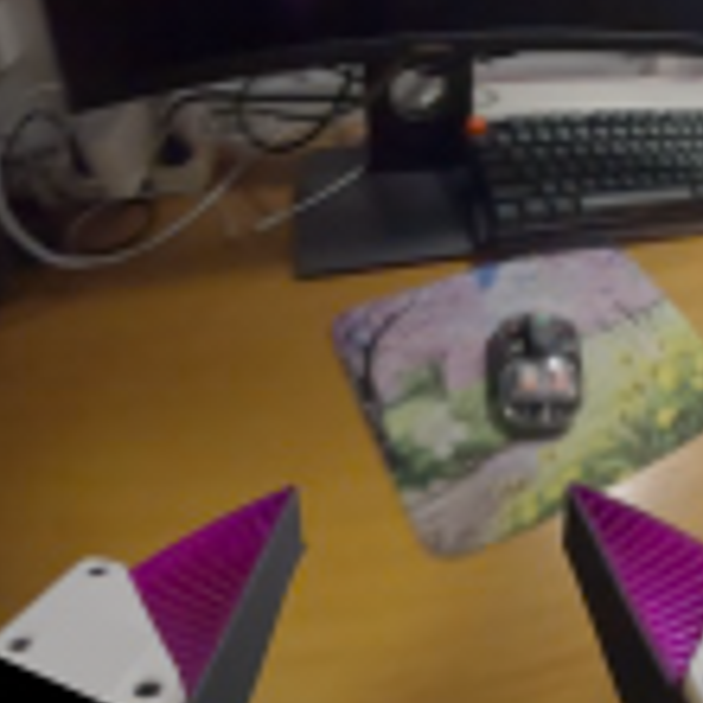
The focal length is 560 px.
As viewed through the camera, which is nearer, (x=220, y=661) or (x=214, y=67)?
(x=220, y=661)

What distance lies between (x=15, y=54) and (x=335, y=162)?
441 mm

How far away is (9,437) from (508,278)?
45.1cm

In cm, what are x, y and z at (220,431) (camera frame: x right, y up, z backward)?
(-9.6, -5.9, -39.6)

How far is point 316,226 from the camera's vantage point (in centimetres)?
50.3

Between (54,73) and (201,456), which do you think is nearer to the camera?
(201,456)

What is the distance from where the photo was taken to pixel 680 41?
12.97 inches

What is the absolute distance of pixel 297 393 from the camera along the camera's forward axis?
0.410 meters

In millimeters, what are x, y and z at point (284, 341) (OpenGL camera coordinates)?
(-53, 7, -440)

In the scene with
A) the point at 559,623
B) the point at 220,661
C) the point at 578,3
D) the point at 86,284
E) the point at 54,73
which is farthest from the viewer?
the point at 54,73

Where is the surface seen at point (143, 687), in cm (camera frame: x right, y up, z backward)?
(-3.7, -5.7, -7.6)

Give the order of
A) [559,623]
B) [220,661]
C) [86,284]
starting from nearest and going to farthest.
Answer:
[220,661] → [559,623] → [86,284]

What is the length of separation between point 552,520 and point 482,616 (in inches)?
3.04

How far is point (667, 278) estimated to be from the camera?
0.435 meters

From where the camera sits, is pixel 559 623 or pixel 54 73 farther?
pixel 54 73

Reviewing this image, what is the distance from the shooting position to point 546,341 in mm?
365

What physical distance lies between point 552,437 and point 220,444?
23.0 centimetres

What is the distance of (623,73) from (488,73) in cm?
18.5

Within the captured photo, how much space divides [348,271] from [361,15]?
0.216m

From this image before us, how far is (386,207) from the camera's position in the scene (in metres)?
0.507

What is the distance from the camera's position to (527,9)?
319 millimetres

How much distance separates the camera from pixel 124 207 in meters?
0.580

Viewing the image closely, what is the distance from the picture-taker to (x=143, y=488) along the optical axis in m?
0.373
